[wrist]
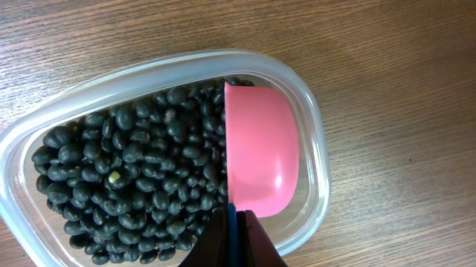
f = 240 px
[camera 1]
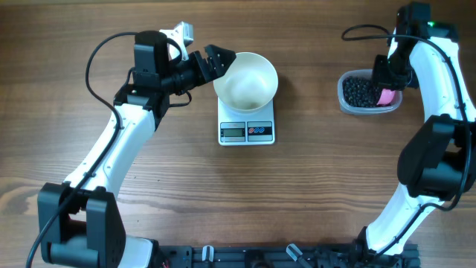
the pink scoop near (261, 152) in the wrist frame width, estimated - 3.5 centimeters
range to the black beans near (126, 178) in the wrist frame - 12.6 centimeters
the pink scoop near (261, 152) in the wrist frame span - 6.6 centimeters
